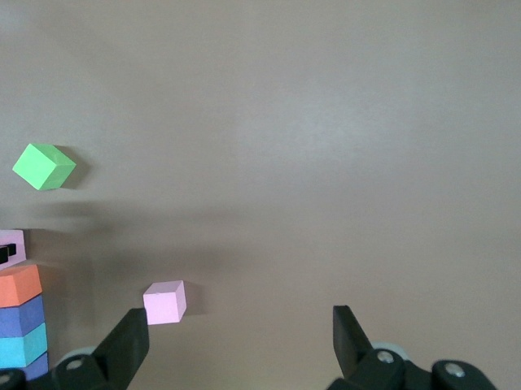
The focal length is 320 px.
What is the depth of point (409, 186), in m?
0.609
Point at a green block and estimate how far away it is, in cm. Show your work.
Pixel: (44, 166)
Edge pixels: (30, 185), (57, 148)
Apparent size = sqrt((57 - 30)**2 + (185 - 148)**2) = 46 px
True size ~ 8.5 cm
Distance = focal length * true size / apparent size = 320 * 8.5 / 46 = 59.1 cm
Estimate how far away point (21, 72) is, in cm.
60.0
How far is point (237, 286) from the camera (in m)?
0.636
